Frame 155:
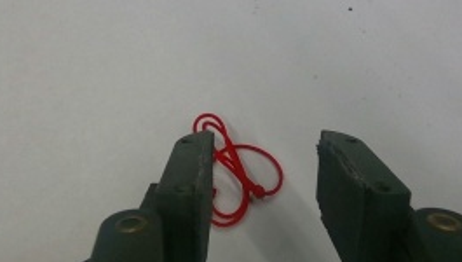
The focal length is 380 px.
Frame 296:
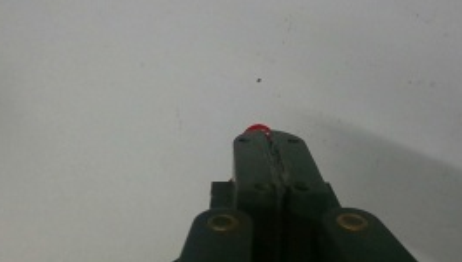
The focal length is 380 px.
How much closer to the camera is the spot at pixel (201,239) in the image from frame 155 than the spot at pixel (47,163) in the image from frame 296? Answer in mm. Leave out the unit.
127
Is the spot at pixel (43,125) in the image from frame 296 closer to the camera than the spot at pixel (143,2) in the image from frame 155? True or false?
false
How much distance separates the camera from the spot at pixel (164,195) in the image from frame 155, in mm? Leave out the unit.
74
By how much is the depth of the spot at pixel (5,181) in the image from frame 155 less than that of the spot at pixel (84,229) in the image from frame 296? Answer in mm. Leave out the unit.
31
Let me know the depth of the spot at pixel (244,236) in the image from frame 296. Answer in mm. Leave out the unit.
68
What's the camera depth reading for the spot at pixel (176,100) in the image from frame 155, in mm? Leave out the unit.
153
